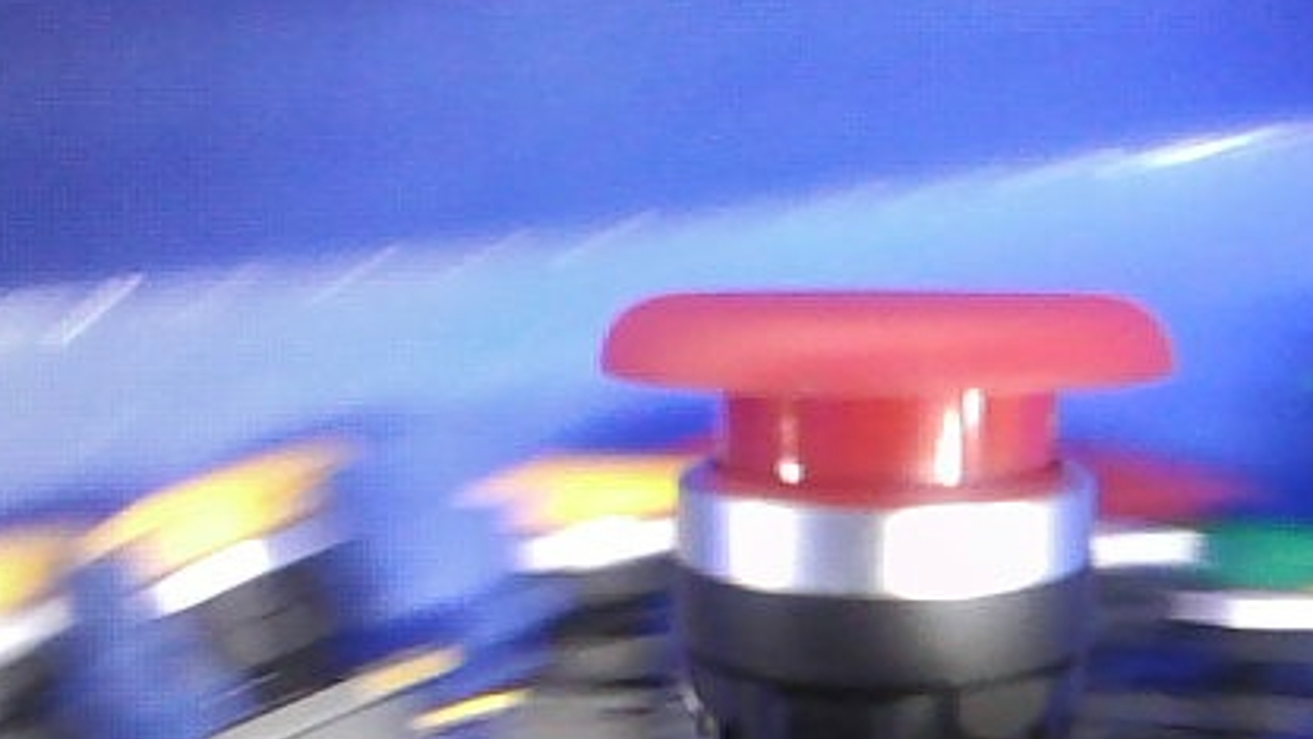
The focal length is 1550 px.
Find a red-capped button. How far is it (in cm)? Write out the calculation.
Pixel: (863, 396)
Edges: (888, 295), (888, 500)
Span in pixels = 500 − 295 = 205 px
Physical span ≈ 1.3 cm
Distance from the camera = focal length × physical span / span in pixels = 1550 × 1.3 / 205 = 9.8 cm
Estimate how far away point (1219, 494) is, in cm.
26.5
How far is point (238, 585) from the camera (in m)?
0.260
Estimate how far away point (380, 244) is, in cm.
27.3
